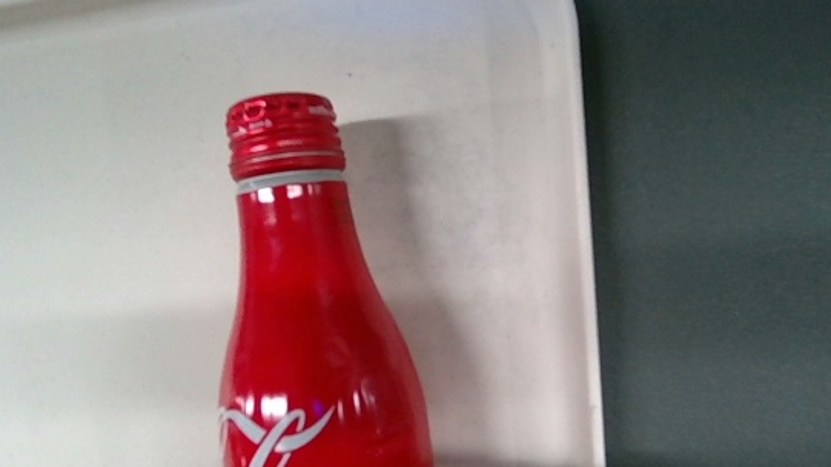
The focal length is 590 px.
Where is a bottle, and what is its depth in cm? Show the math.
Pixel: (324, 438)
Endpoints: (221, 392), (415, 367)
Apparent size = sqrt((415 - 221)^2 + (392 - 367)^2) = 196 px
Actual size: about 4.7 cm
Distance from the camera = focal length * actual size / apparent size = 590 * 4.7 / 196 = 14.1 cm
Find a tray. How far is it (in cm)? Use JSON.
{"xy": [85, 192], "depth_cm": 19.5}
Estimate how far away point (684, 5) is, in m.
0.160
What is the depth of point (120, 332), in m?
0.196
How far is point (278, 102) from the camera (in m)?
0.140
